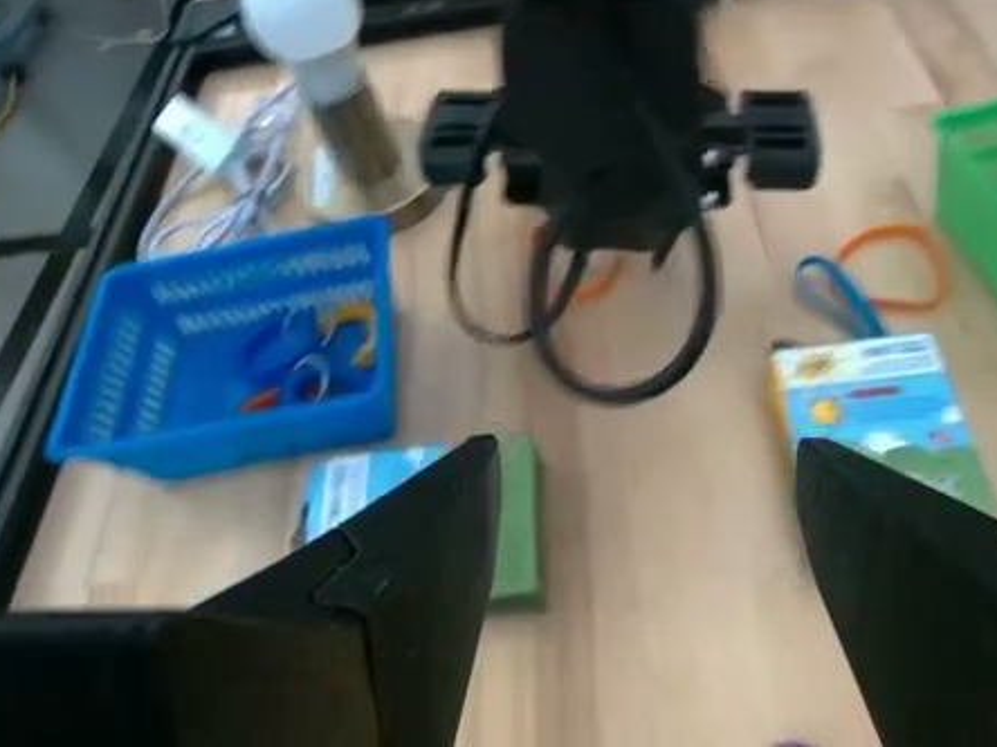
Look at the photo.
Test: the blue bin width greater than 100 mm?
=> Yes
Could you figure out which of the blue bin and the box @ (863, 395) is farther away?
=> The blue bin
